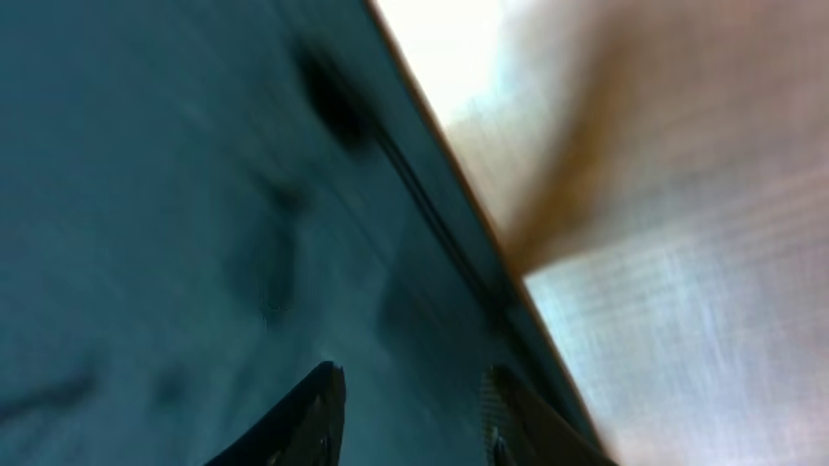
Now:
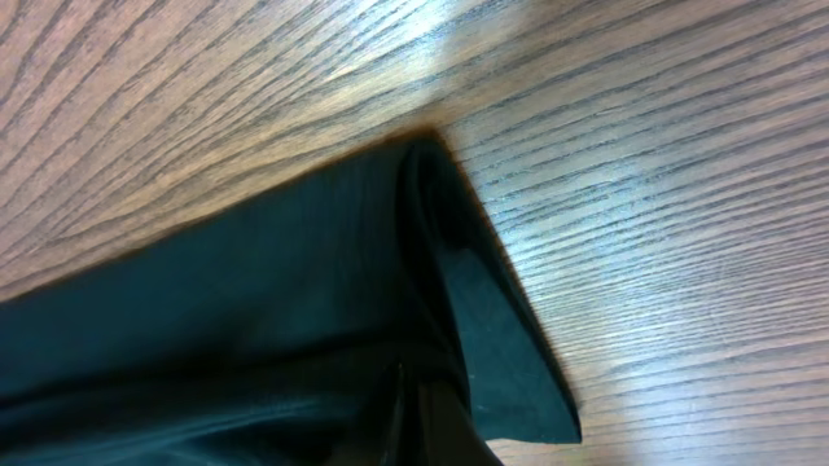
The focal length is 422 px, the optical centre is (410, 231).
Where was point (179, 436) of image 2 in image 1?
out of view
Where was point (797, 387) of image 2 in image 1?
out of view
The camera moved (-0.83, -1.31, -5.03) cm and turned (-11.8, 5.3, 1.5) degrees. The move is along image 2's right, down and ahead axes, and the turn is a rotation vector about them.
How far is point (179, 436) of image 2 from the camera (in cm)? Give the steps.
In image 1: out of view, so can't triangulate
Depth by eye ≈ 24.8 cm
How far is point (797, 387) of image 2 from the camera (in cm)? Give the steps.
In image 1: out of view, so can't triangulate
Depth by eye ≈ 17.5 cm
